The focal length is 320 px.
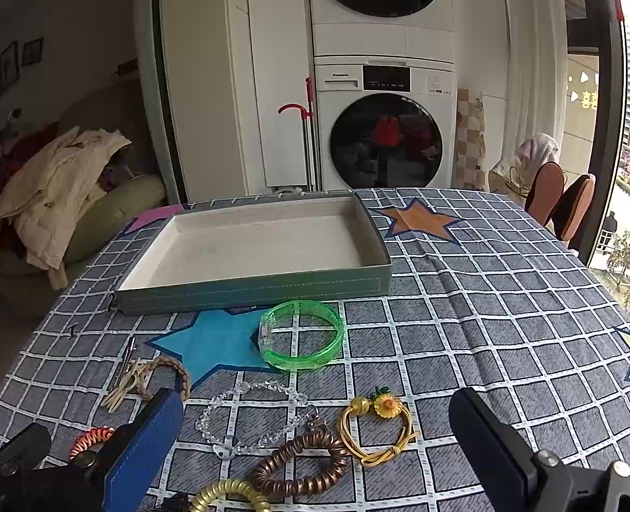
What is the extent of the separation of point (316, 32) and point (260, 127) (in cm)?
50.7

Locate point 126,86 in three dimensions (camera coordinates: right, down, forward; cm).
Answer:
(-95.7, -92.4, 125.7)

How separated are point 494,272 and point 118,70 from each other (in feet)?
7.82

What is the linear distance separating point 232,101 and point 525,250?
101.1 cm

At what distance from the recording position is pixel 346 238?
1.370 ft

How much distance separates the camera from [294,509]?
139mm

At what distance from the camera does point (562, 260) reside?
0.35 metres

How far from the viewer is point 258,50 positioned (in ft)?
3.79

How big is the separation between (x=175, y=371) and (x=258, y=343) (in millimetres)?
78

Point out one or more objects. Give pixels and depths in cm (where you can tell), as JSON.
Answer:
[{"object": "clear bead bracelet", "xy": [254, 420]}, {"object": "flower", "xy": [377, 431], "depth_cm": 18.5}, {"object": "green bangle", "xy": [301, 334]}, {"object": "brown coil tie", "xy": [300, 467]}, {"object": "empty grey-green tray", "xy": [251, 292], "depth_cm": 29.8}]

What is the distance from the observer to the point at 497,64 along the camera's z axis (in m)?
1.16

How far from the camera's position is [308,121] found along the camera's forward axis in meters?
1.11

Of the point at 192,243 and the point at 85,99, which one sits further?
the point at 85,99

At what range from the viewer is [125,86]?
1.26 meters

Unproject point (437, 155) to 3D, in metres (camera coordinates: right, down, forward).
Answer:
(0.542, -0.464, 1.298)

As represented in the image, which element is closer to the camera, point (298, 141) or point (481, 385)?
point (481, 385)

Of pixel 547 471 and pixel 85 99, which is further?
pixel 85 99

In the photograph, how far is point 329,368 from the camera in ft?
0.78
